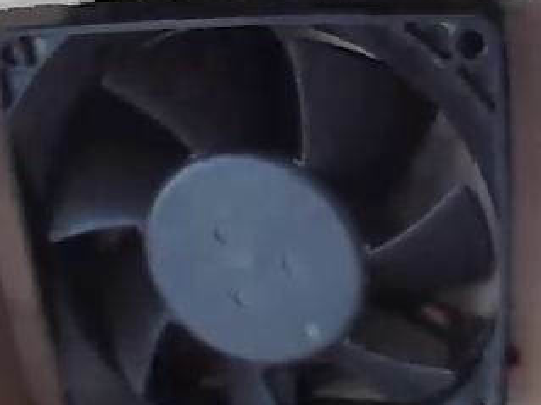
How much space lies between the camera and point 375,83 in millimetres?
169

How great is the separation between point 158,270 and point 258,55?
0.05m

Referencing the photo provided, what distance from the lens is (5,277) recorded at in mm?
228

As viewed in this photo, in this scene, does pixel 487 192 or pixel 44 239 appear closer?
pixel 487 192

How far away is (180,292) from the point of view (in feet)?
0.61

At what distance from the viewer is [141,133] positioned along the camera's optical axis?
0.606ft

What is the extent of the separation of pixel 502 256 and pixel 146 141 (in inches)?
2.89

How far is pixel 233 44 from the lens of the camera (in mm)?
174

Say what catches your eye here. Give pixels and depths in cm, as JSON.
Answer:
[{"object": "fan", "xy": [248, 251], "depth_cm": 18.0}]

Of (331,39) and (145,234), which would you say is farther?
(145,234)

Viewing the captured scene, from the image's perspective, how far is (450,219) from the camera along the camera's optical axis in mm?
173

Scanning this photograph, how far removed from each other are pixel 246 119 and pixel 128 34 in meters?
0.03

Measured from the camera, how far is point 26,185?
0.20m

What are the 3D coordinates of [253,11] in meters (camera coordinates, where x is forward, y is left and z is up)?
(0.169, 0.003, 0.035)

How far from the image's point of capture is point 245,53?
17.3cm

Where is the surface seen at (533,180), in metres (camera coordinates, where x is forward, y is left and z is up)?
(0.184, -0.054, 0.005)

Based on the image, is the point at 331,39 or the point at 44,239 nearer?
the point at 331,39
